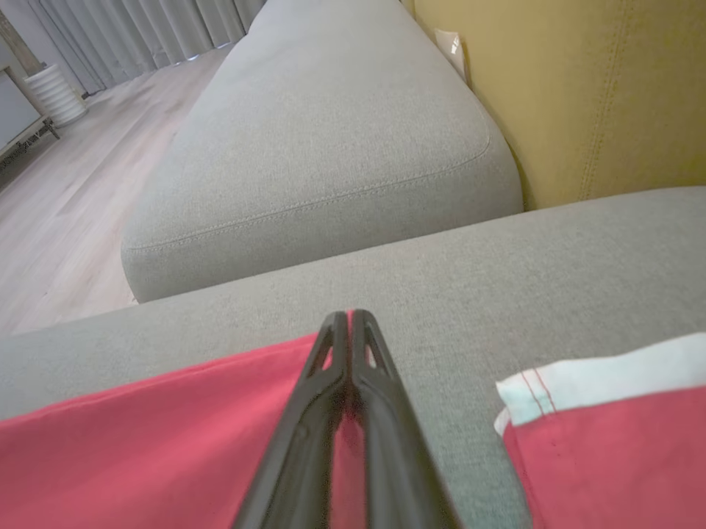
> Depth reading at the yellow backrest seen at 646,95? Roughly is fine. Answer in a sentence.
Its depth is about 307 mm.
> How far into the scene is pixel 651,359, counting from the camera? Roughly is fine. Tell me briefly.
Around 133 mm.
> Nearer to camera: pixel 493,23, or pixel 25,280? Tell me briefly.
Pixel 493,23, it seems.
> Give the depth of pixel 296,89 relative to the camera. Roughly is fine. Tell me briefly.
Looks like 637 mm.
> How far is the yellow backrest seen at 646,95 away from pixel 25,280? Roughly is fine. Answer in a sentence.
The distance is about 1663 mm.
> What's the distance from my viewpoint to pixel 48,317? Roughly is fine. Tell me briefly.
1005 mm from the camera.
> what is distance between pixel 296,89 and pixel 172,206
Roughly is fine. Tell me briefly.
Roughly 302 mm.
